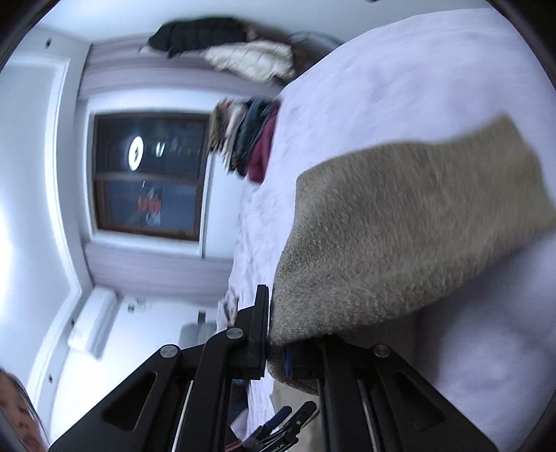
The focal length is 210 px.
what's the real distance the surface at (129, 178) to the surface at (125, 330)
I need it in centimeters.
151 centimeters

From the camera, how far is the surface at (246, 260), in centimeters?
102 centimeters

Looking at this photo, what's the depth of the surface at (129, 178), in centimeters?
162 centimeters

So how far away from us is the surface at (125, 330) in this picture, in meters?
1.63 meters

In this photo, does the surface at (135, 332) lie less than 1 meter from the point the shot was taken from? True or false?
false

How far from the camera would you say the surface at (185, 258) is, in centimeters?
191 centimeters

